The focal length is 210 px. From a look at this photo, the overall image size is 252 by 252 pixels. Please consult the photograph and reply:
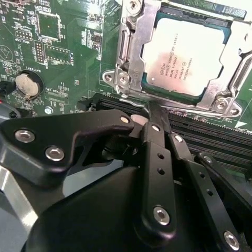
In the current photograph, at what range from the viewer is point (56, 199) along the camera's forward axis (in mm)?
71

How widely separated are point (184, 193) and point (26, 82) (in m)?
0.149

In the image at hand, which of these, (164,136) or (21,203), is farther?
(164,136)

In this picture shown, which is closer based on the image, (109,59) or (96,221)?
(96,221)

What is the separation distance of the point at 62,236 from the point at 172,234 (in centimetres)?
3.1

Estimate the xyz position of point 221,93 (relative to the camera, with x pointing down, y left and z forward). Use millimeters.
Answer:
(-22, -65, 136)

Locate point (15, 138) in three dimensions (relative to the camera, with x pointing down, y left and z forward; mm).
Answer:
(4, 37, 72)

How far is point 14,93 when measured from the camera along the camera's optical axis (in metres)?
0.193

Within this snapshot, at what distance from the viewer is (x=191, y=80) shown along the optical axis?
0.132 m

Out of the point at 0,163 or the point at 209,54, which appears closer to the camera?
the point at 0,163

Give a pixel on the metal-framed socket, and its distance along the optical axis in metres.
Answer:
(125, 52), 0.135 metres

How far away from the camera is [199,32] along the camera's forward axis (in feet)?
0.374

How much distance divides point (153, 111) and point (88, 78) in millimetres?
57

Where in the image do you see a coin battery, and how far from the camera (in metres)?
[28,84], 0.174 metres

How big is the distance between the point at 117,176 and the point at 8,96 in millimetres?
161

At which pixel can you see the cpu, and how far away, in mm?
(182,57), 125 mm

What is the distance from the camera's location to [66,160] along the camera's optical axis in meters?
0.074

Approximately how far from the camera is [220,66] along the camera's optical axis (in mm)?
123

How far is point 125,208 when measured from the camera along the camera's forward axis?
2.78 inches

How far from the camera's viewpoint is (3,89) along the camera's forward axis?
177 millimetres
